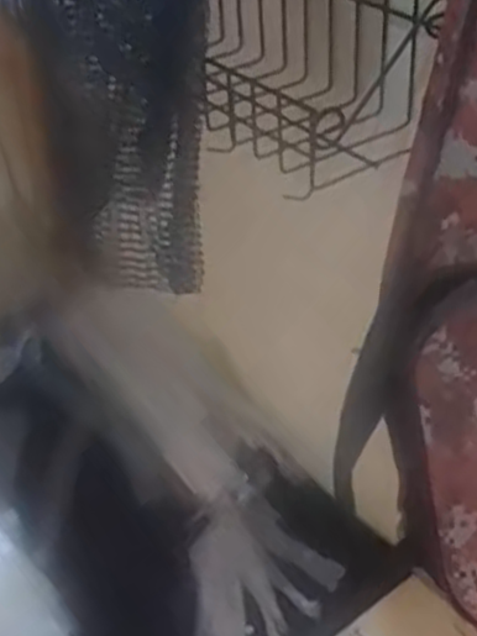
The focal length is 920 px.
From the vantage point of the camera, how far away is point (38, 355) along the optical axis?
3.640ft

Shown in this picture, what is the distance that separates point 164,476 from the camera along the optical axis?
97.6 cm

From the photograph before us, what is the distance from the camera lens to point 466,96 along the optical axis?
0.40 m

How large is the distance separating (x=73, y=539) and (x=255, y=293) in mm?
317

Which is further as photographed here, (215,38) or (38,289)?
(38,289)

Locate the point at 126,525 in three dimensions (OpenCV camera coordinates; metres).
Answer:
(-0.115, 0.214, 0.972)

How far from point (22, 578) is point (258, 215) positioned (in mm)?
401

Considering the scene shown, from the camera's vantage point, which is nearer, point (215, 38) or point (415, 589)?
point (215, 38)

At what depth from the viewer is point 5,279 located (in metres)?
1.31

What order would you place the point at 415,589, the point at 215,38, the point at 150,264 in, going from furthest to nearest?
the point at 415,589 > the point at 215,38 > the point at 150,264

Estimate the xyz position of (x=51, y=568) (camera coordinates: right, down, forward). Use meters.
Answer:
(-0.189, 0.254, 0.958)

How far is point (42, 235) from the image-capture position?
127.4cm

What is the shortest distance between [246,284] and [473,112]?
518 millimetres

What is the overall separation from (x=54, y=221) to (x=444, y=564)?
2.943 ft

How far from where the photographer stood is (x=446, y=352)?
42.6 cm

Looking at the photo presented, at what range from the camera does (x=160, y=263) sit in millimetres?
414

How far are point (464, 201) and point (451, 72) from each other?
0.06 metres

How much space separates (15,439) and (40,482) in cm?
6.1

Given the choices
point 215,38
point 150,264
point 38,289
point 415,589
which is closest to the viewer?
point 150,264

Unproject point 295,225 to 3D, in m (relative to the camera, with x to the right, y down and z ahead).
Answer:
(0.054, -0.086, 0.856)

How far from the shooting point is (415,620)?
31.72 inches

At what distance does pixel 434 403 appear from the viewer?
1.453 ft
